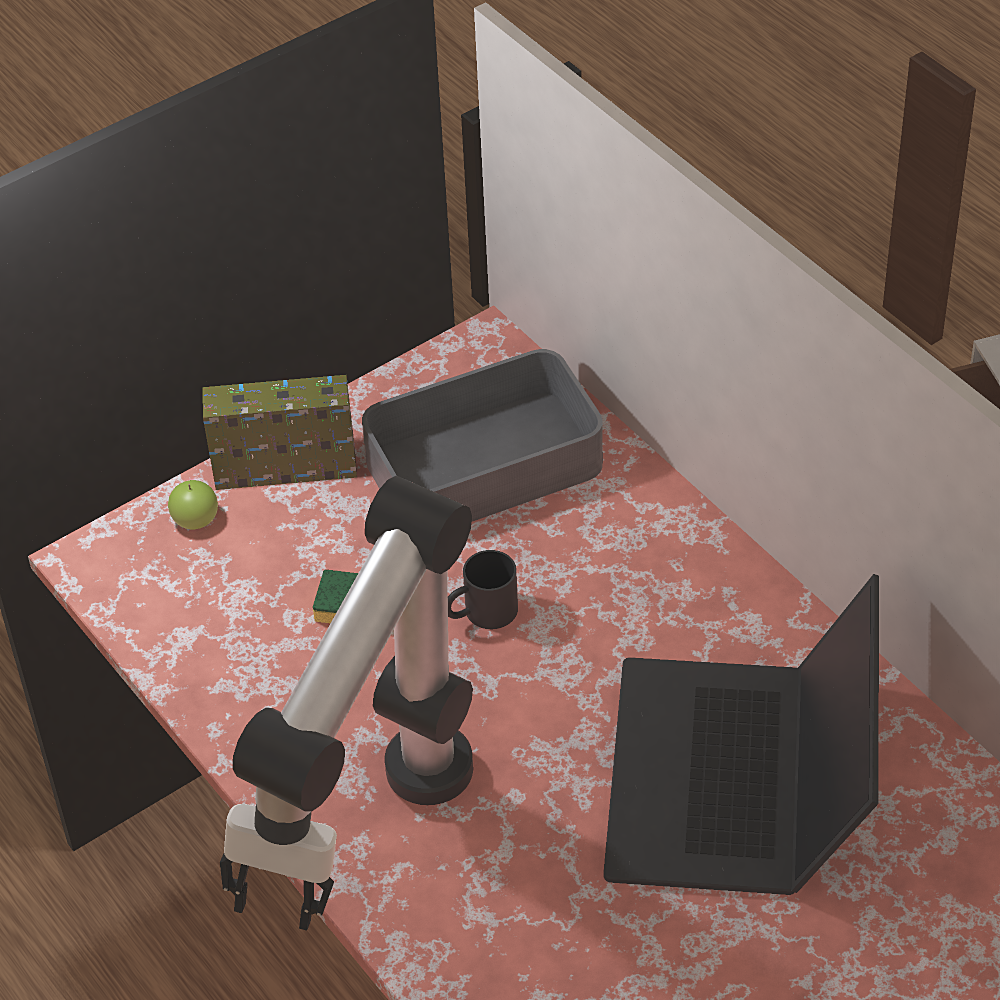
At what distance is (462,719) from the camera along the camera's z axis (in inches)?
123.80

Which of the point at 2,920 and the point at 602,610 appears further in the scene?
the point at 2,920

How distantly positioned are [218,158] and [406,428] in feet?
1.561

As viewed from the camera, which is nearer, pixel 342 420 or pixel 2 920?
pixel 342 420

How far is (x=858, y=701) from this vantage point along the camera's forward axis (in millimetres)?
3077

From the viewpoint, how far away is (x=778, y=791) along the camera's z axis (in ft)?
10.466

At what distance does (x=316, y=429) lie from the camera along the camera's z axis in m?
3.517

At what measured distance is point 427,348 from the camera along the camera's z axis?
3.772m

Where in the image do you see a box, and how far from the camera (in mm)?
(279, 432), 3515 mm

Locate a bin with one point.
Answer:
(490, 434)

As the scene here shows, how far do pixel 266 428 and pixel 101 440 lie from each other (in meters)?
0.316

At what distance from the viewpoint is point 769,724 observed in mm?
3261

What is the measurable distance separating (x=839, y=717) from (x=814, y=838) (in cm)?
15.8

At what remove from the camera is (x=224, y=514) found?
11.678 ft

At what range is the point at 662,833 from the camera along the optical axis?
3153 mm

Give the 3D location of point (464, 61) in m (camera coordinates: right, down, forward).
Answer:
(-0.081, -0.998, 5.673)

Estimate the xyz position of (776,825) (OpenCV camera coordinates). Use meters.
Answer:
(0.350, 0.412, 3.155)

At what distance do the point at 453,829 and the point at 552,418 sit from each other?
0.735 meters

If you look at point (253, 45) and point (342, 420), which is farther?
point (253, 45)
